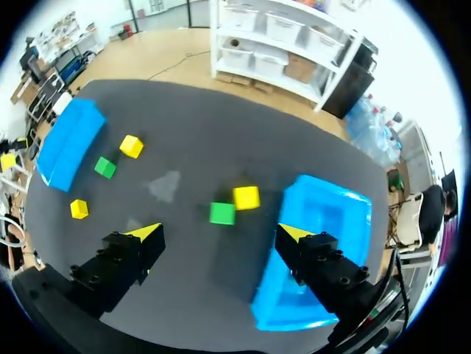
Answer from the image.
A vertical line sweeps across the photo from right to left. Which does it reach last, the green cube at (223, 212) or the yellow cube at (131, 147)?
the yellow cube
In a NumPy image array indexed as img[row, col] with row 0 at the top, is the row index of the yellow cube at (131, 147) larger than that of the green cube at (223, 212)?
no
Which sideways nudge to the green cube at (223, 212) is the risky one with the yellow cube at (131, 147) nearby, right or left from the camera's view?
left
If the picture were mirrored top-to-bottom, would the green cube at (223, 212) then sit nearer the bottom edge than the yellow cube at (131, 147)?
no
